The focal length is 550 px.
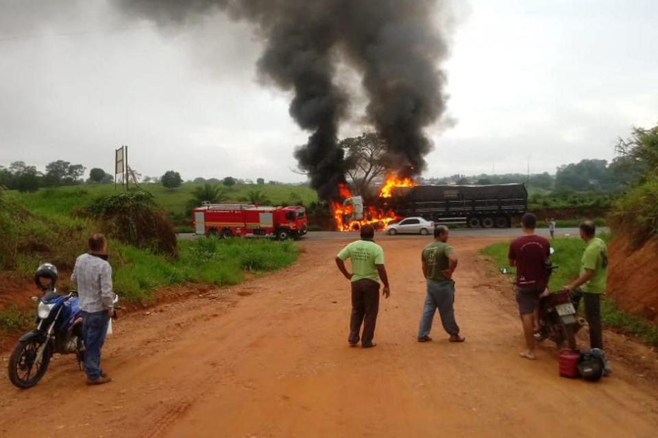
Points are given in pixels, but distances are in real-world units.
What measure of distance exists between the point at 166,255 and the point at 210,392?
9.33m

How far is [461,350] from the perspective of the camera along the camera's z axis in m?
6.59

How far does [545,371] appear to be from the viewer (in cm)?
573

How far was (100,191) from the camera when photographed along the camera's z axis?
15523mm

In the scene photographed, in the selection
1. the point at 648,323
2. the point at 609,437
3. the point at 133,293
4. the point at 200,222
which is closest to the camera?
the point at 609,437

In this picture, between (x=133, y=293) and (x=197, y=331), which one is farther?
(x=133, y=293)

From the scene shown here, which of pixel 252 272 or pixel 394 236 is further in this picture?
pixel 394 236

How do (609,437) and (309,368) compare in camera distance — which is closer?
(609,437)

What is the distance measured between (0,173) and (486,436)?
12.1m

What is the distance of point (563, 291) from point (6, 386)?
5926 millimetres

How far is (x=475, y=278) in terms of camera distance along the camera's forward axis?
14.2m

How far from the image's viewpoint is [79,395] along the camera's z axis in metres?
5.17

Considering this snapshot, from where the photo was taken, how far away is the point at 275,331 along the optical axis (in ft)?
25.7

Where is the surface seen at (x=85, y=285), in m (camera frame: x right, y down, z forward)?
(-2.49, 0.67, 5.58)

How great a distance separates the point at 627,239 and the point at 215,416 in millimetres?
8337

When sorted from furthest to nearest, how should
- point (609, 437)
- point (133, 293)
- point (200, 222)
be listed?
point (200, 222) → point (133, 293) → point (609, 437)

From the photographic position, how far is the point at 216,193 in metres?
50.0

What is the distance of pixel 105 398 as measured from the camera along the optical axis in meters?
5.05

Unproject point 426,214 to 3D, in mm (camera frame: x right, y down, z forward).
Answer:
(7060, -322, 39562)

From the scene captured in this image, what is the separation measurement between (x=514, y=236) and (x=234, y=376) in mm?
28556

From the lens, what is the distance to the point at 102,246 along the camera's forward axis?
18.6 feet

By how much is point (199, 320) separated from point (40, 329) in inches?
134

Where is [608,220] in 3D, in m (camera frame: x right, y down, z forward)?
(5.75, 0.02, 11.24)
